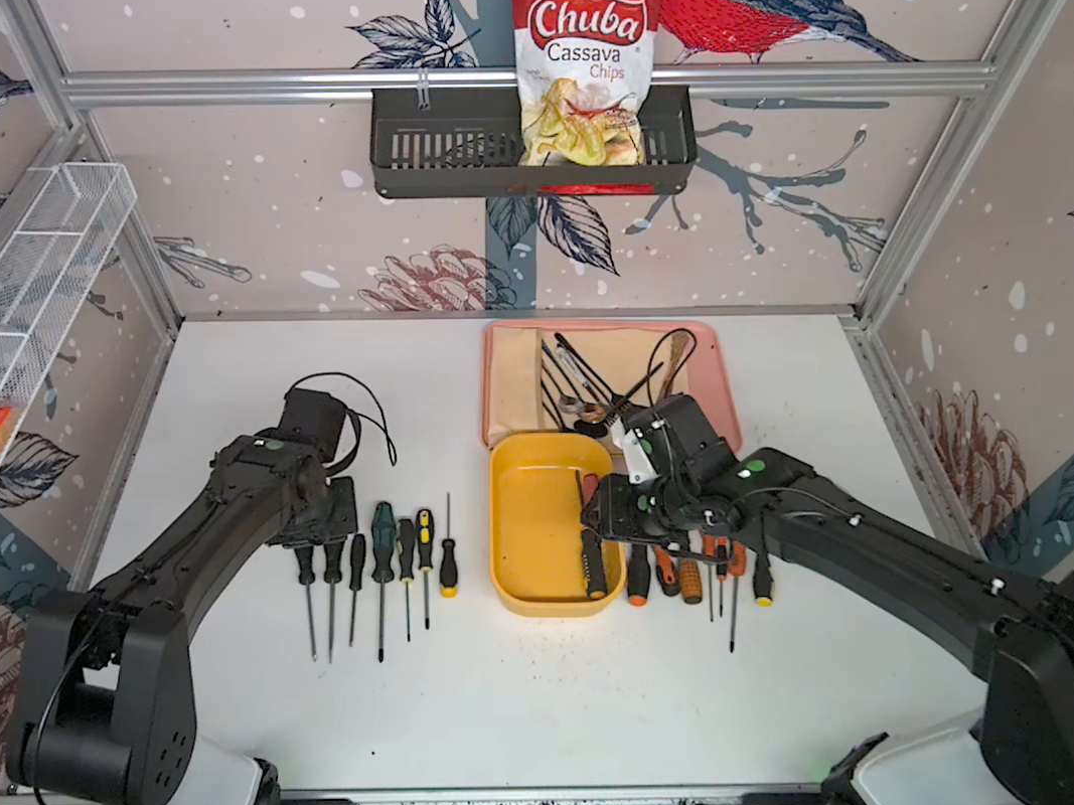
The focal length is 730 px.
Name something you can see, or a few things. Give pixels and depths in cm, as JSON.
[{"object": "large yellow black screwdriver", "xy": [427, 558], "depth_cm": 94.3}, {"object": "slim black yellow-capped screwdriver", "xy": [450, 590], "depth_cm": 90.7}, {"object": "black orange stubby screwdriver", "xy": [639, 577], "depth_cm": 90.9}, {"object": "black ribbed handle screwdriver", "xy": [355, 583], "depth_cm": 92.1}, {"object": "black yellow screwdriver in box", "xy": [407, 572], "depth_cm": 93.0}, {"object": "green black handle screwdriver", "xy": [382, 576], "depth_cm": 91.7}]
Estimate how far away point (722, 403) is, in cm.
110.5
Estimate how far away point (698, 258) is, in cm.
121.9
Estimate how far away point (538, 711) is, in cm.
84.7
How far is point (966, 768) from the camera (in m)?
0.519
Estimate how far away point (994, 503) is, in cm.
98.6
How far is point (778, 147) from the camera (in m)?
1.076
